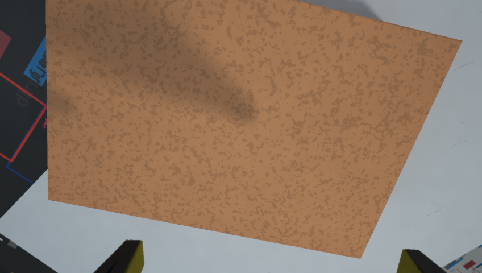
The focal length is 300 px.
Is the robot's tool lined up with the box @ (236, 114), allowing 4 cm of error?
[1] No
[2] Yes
[2]

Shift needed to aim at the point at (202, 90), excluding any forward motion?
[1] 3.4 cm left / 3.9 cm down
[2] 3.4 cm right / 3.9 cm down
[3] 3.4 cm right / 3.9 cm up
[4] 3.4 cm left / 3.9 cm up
[4]

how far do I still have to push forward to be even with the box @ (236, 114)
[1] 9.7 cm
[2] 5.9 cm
[1]

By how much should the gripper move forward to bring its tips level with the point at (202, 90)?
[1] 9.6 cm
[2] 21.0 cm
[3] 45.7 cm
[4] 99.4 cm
[1]

